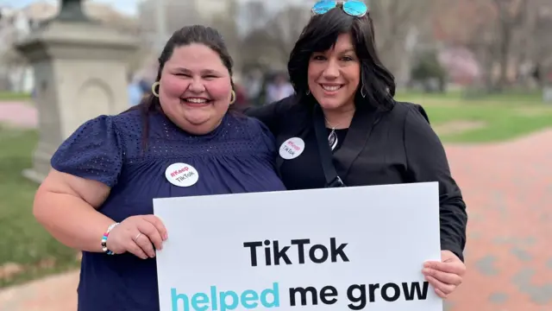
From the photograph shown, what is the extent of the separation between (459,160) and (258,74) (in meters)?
13.5

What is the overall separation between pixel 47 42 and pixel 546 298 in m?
6.53

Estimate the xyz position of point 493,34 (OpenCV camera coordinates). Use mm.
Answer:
(16524, -9129, 37375)

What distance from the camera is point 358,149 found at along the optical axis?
196 centimetres

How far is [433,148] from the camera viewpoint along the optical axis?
1.95m

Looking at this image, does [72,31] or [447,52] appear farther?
[447,52]

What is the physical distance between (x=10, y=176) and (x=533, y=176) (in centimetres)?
945

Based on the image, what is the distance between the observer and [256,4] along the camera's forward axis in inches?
1518

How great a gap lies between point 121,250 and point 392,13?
31.9 m

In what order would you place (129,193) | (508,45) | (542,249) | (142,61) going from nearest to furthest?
(129,193) < (542,249) < (508,45) < (142,61)

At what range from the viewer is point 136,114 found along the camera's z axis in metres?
1.96

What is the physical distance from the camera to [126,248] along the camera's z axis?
1.62m

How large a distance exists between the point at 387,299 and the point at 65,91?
629 centimetres

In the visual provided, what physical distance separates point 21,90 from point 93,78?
4295cm

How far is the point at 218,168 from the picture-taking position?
191cm

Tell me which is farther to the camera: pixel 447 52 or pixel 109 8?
pixel 447 52

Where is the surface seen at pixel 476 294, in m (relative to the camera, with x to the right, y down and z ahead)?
(1.75, 1.21, 4.31)

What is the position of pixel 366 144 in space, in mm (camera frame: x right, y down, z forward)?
(364, -43, 1970)

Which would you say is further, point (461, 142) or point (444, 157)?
point (461, 142)

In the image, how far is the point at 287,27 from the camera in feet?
127

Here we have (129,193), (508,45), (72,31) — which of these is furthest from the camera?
(508,45)

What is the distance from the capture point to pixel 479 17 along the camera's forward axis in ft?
117

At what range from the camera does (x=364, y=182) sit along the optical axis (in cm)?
194
